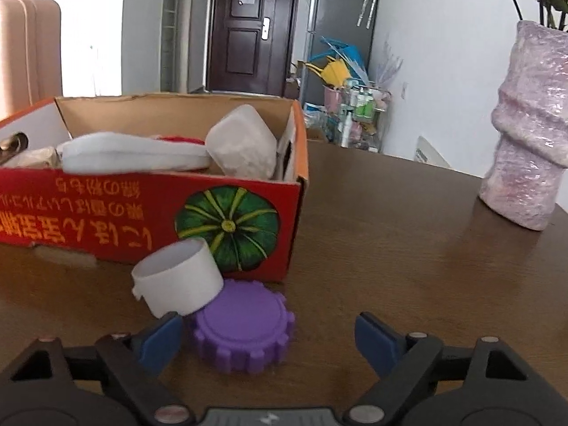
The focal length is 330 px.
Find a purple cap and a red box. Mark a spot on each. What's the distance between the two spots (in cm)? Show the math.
Purple cap: pixel (243, 330), depth ~ 15.4 cm
Red box: pixel (119, 217), depth ~ 18.3 cm
Difference in the image plane ~ 9.5 cm
Depth difference = 18.3 - 15.4 = 2.9 cm
Distance = sqrt(difference in the image plane**2 + depth difference**2) = sqrt(9.5**2 + 2.9**2) = 9.9 cm
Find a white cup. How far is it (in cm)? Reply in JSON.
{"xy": [179, 279], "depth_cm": 15.5}
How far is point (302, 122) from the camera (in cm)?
27.7
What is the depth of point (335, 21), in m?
2.31
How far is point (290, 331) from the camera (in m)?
0.17
